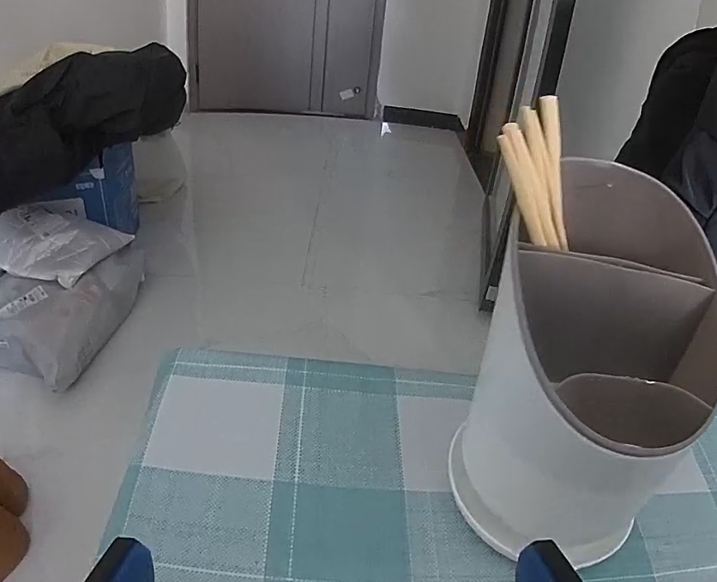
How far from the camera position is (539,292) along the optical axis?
0.22 m

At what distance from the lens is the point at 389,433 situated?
30.5cm

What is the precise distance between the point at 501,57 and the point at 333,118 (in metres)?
0.81

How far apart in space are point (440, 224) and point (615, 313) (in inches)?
52.04

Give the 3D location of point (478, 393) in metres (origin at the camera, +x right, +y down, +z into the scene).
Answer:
(0.058, 0.048, 0.247)

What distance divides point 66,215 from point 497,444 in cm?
109.0

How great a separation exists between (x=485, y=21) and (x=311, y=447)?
206.6 cm

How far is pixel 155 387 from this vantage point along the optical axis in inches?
12.32

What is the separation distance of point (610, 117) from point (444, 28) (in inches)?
59.39

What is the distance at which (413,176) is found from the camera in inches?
71.84

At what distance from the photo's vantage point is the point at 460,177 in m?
1.88

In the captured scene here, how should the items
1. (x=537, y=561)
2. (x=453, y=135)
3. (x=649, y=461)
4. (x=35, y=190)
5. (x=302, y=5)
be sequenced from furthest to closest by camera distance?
1. (x=453, y=135)
2. (x=302, y=5)
3. (x=35, y=190)
4. (x=649, y=461)
5. (x=537, y=561)

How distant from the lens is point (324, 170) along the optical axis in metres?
1.78

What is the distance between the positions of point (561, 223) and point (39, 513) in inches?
30.60

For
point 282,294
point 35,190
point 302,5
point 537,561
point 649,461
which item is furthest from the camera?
point 302,5

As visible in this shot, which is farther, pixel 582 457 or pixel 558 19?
pixel 558 19

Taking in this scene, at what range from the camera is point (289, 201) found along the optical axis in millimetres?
1547

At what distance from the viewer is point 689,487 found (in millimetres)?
289

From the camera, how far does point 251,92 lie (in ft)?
7.64

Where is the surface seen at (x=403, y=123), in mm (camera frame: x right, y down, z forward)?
(212, -797, 2396)

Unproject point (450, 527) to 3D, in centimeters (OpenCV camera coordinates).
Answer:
(5.0, 12.2, 25.4)

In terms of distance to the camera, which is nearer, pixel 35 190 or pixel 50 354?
pixel 50 354

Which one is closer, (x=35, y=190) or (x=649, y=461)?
(x=649, y=461)
